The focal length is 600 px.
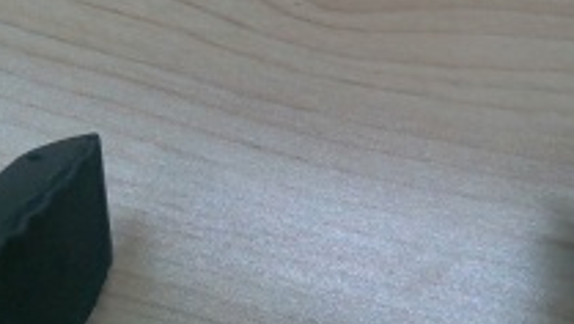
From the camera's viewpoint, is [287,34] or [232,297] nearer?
[232,297]

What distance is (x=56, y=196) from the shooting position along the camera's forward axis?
0.07 meters

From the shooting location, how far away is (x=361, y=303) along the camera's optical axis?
0.331 feet

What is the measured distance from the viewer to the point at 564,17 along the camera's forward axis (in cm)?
12.4

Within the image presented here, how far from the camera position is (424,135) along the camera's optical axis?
0.372 ft

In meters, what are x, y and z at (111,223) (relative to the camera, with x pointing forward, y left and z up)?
(0.108, 0.031, -0.011)

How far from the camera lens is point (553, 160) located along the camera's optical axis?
4.36 inches

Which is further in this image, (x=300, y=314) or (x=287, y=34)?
(x=287, y=34)

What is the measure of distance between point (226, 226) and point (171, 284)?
0.01 metres

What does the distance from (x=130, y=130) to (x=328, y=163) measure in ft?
0.13

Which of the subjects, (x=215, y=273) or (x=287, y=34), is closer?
(x=215, y=273)

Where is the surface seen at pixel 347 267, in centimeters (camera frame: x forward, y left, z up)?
(10.3, -1.0, -1.8)

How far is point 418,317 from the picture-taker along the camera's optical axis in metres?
0.10

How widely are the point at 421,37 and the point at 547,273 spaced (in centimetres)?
5.2

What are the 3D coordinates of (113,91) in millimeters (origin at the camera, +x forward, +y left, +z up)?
(119, 34, 14)

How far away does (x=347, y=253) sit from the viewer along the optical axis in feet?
0.34

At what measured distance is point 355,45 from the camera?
12.2 cm

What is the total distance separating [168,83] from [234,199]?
28mm

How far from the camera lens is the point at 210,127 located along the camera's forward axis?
0.12 meters

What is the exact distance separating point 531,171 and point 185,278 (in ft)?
0.21

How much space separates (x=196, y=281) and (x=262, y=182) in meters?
0.02
